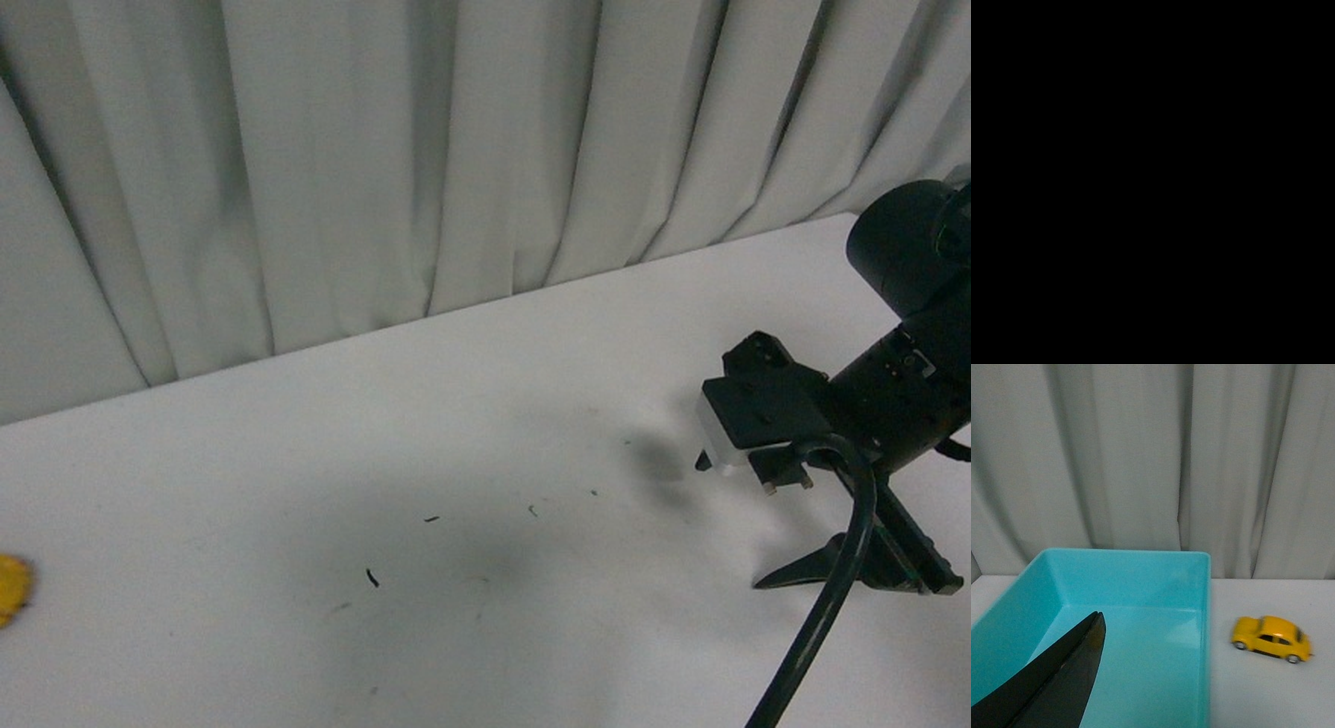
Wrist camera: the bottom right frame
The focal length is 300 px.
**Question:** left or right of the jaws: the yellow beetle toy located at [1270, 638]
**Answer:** right

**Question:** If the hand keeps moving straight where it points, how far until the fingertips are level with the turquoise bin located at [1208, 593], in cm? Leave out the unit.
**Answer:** 21.2

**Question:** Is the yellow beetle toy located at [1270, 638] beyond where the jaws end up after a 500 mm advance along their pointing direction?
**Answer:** no

